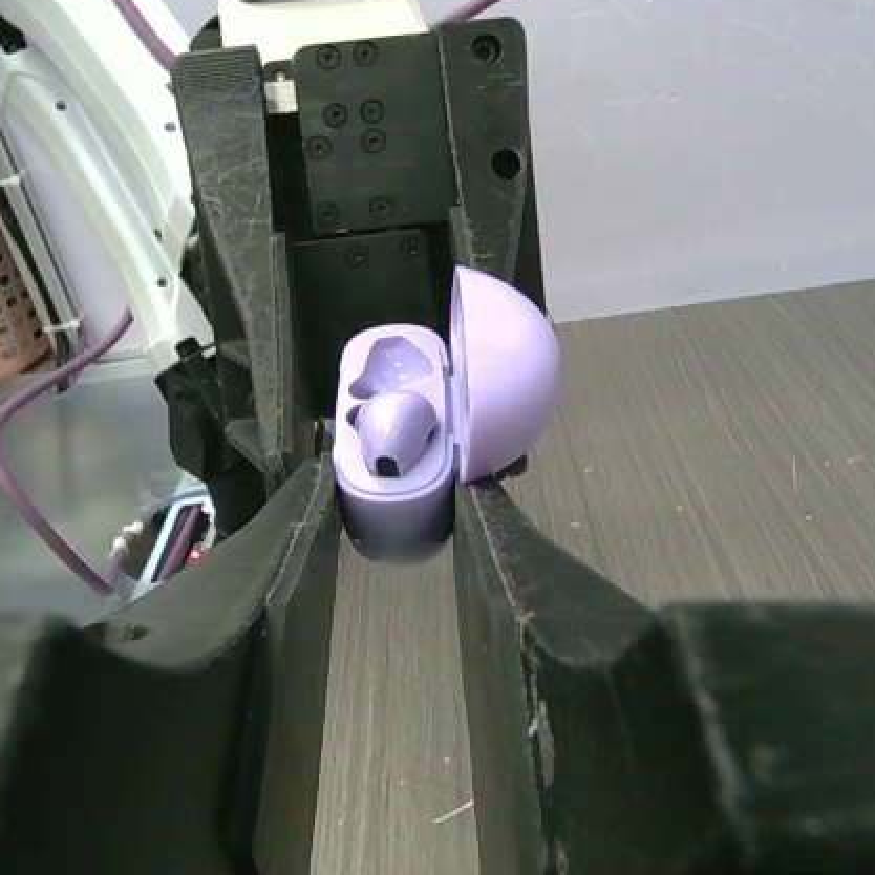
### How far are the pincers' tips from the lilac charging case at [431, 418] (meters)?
0.016 meters

